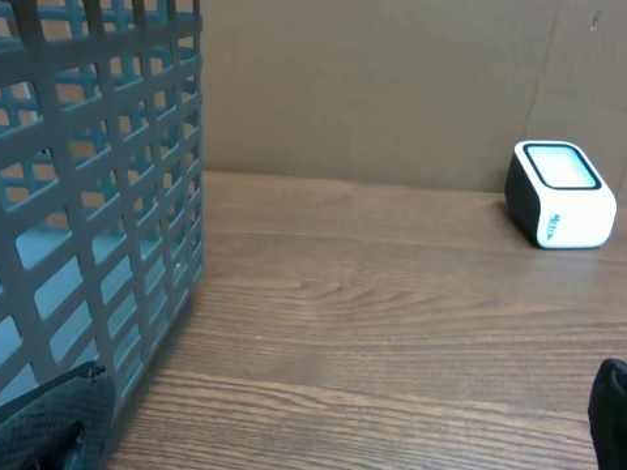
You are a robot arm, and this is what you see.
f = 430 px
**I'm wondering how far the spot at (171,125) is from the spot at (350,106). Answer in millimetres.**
roughly 368 mm

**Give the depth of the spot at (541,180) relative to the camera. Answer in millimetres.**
roughly 460 mm

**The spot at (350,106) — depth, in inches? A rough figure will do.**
roughly 23 in

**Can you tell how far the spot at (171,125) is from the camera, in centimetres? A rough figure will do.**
roughly 25 cm

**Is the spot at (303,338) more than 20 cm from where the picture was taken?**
yes

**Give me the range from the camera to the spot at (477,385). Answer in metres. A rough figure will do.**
roughly 0.30 m

